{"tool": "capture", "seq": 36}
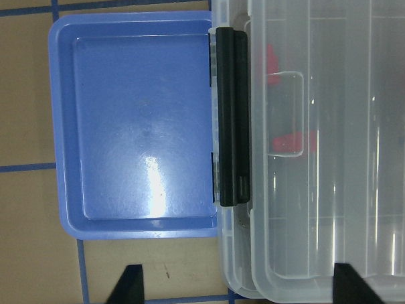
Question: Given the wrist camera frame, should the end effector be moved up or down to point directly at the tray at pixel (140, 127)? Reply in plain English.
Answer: Nudge it up.

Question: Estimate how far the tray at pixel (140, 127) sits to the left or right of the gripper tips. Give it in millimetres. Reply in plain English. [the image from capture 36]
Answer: Something like 129 mm left.

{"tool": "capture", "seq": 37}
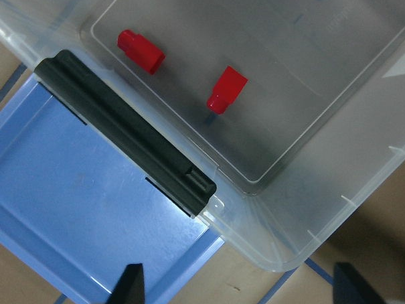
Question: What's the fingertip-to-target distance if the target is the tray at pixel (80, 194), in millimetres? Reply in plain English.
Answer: Distance is 343 mm.

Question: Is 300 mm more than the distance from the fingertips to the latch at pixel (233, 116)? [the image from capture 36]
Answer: yes

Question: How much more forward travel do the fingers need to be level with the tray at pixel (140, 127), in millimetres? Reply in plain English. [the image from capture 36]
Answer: 329 mm in the pointing direction.

